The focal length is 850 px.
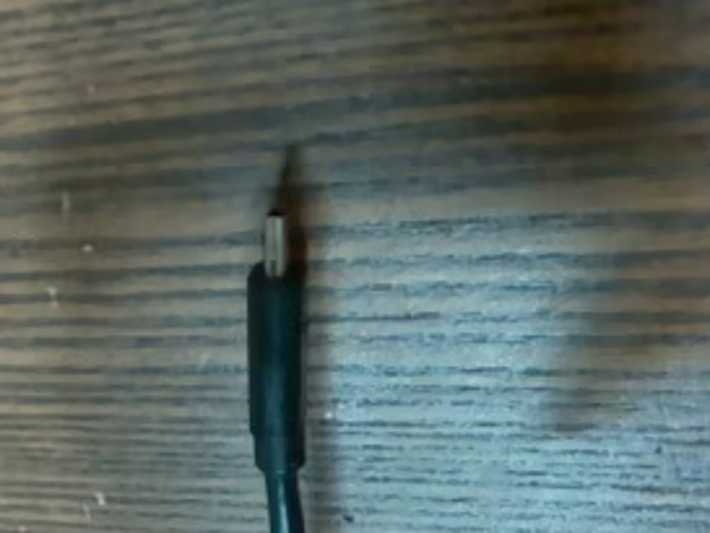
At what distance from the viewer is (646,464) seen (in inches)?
4.55

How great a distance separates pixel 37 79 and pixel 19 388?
0.160 feet

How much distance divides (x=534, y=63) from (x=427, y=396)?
0.046 m

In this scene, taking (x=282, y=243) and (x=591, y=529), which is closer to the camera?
(x=282, y=243)

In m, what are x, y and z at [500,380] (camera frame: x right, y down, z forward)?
(0.019, 0.015, 0.113)

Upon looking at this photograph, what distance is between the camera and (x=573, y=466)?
0.117 metres

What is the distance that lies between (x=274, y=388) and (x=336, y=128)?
0.107 ft

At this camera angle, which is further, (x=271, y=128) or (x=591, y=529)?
(x=591, y=529)

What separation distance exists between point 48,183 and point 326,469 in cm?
5.6

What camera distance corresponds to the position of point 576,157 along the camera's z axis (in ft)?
0.324

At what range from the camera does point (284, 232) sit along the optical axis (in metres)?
0.100

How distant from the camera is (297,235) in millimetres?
107

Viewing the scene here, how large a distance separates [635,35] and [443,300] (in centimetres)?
3.8

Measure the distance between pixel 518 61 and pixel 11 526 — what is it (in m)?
0.110

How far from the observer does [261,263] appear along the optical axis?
0.331 feet

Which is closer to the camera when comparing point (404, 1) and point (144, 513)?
point (404, 1)

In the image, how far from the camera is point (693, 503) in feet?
0.385

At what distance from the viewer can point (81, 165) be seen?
10.6 cm

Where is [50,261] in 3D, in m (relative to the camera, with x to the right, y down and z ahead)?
(-0.042, -0.001, 0.113)

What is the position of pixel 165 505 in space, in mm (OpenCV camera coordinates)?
(-30, 38, 131)

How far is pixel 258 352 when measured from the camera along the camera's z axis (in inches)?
4.06
